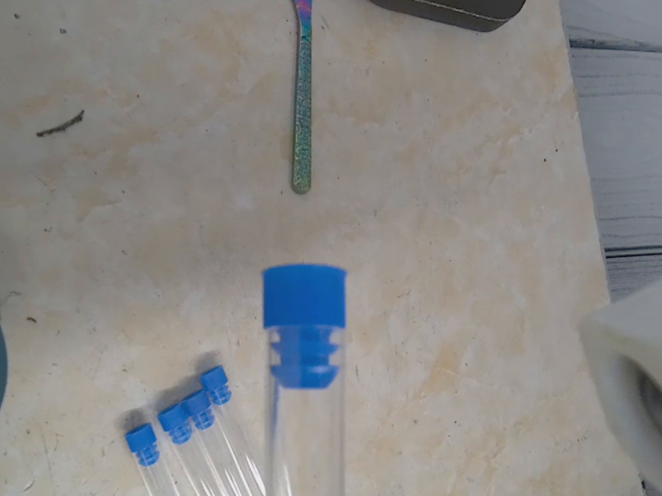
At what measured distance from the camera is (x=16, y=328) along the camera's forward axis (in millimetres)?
252

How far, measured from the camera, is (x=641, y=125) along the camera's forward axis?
600mm

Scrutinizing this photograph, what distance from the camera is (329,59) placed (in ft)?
1.342

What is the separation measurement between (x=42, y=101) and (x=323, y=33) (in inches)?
8.27

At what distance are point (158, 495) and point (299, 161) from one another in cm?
22.7

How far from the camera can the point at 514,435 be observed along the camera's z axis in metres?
0.456

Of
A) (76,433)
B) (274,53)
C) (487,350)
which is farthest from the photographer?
(487,350)

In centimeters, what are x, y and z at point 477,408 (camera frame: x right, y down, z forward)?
(12.4, 13.1, 43.5)

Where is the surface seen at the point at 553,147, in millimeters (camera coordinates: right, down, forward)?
(220, -88, 559)

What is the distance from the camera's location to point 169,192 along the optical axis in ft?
1.038

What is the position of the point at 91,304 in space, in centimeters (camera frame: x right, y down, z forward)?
(-13.6, 3.1, 27.6)

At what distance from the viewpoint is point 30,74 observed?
0.284m

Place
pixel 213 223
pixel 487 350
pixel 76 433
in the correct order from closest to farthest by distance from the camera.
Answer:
pixel 76 433 → pixel 213 223 → pixel 487 350

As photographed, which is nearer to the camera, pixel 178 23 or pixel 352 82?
pixel 178 23

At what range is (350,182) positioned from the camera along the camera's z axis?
0.400 meters

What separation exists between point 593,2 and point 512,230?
0.270 metres

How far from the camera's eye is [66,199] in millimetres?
281

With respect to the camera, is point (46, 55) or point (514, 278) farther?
point (514, 278)

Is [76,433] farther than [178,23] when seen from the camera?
No

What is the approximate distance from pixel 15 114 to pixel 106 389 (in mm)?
148

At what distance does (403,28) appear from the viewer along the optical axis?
1.512 ft

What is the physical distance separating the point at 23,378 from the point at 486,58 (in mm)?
461

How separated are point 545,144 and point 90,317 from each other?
459 millimetres
